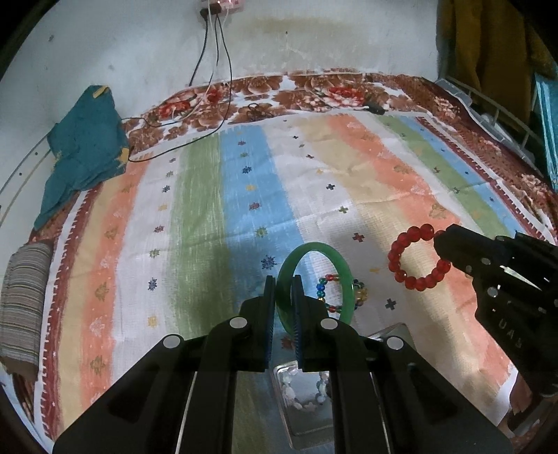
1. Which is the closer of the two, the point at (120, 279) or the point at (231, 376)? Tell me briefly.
Going with the point at (231, 376).
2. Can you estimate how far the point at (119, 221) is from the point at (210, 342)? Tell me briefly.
45.5 centimeters or so.
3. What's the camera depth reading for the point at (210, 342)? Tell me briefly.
About 6.2 centimeters from the camera.
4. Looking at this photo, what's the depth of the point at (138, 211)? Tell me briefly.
Maybe 38.3 centimeters.
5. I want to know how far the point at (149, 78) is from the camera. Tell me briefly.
I'd say 58.8 centimeters.
